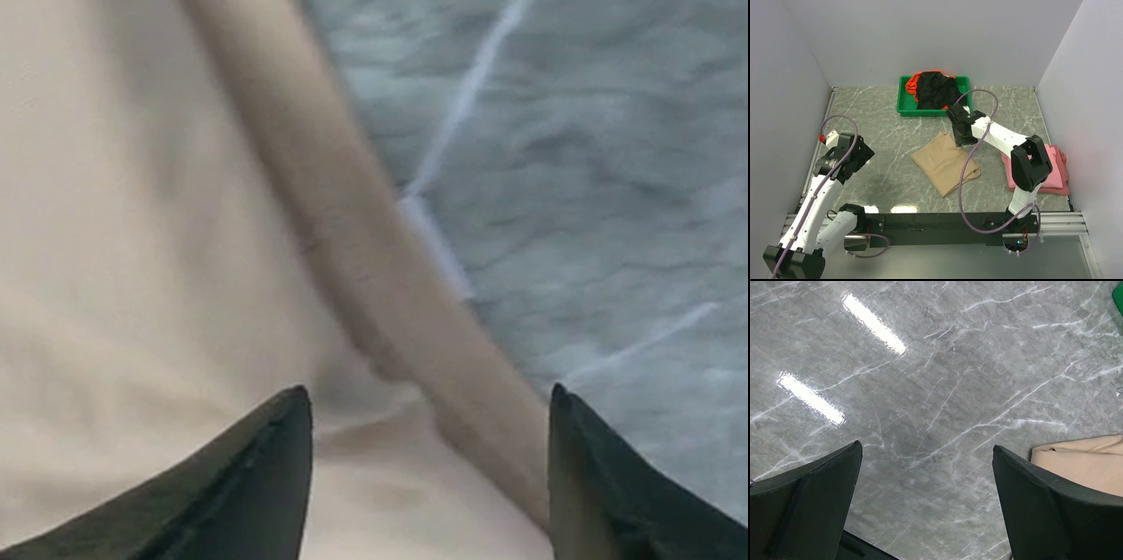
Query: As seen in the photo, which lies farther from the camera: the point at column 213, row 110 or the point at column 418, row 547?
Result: The point at column 418, row 547
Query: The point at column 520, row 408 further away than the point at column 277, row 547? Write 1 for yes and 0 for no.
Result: 1
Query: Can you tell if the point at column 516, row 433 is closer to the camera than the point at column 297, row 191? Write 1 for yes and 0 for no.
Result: 0
